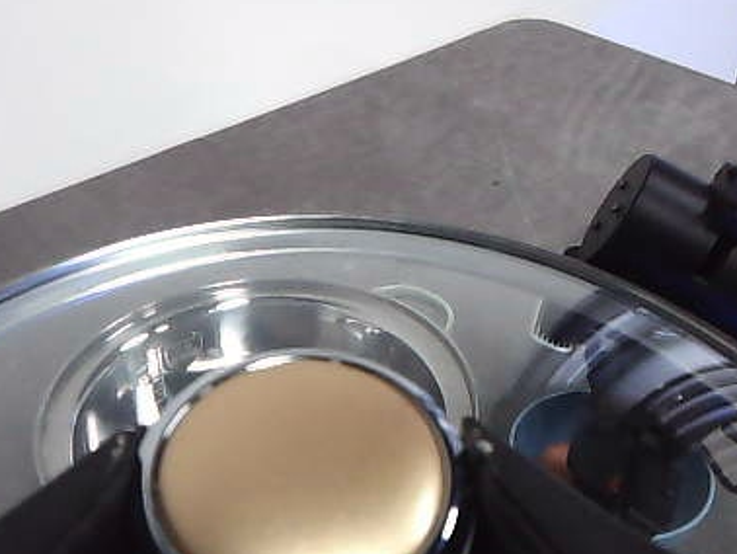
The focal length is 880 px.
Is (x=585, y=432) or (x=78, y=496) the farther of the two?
(x=585, y=432)

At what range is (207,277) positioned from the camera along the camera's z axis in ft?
0.641

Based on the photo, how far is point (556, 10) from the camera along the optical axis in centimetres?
133.4

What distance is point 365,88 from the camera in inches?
43.41

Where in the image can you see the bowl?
[529,434]

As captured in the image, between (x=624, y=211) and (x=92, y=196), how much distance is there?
63.5cm

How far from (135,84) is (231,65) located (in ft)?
0.393

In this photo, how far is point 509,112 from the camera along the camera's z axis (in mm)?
1037

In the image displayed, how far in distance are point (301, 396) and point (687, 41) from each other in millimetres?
1682

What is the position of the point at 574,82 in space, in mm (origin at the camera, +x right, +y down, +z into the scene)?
(248, -236, 1097)

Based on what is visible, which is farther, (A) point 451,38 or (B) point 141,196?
(A) point 451,38

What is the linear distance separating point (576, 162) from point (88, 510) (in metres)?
0.890

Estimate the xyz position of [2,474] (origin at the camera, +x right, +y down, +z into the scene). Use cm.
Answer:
(-7.0, 3.8, 16.6)

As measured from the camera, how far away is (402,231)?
204 millimetres

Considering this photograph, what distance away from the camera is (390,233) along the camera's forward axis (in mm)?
204

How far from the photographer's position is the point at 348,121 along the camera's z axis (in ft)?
3.378

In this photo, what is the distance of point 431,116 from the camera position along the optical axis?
1038mm

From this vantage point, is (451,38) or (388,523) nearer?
(388,523)
